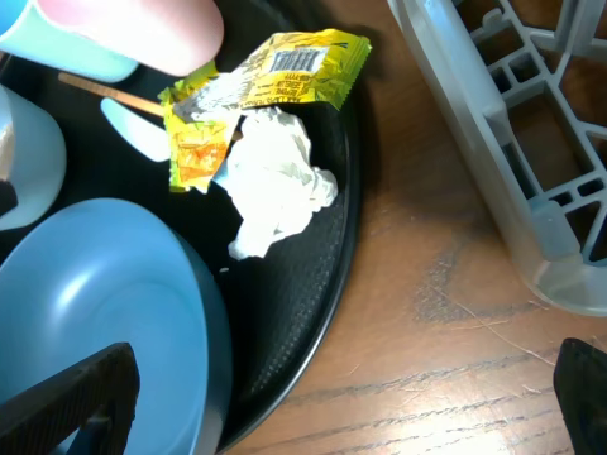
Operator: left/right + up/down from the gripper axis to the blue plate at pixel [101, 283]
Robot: It's 16.9 cm to the left and 8.1 cm down.
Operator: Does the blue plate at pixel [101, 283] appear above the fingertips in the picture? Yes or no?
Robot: Yes.
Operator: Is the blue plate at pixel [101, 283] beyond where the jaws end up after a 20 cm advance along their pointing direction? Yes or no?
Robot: no
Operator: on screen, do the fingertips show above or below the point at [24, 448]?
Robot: The fingertips appear above the point at [24, 448] in the picture.
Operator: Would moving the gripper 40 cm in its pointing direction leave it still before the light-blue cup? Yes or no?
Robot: no
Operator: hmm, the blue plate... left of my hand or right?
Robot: Left, no doubt.
